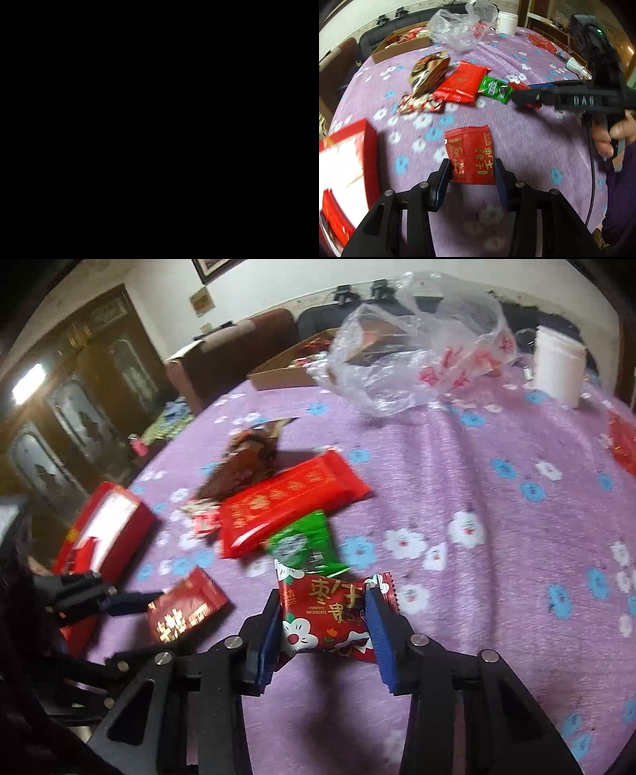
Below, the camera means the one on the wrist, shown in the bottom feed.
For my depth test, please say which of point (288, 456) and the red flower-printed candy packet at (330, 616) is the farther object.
point (288, 456)
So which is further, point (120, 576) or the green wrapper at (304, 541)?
point (120, 576)
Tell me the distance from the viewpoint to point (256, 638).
3.1 inches
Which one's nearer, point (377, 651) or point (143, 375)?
point (377, 651)
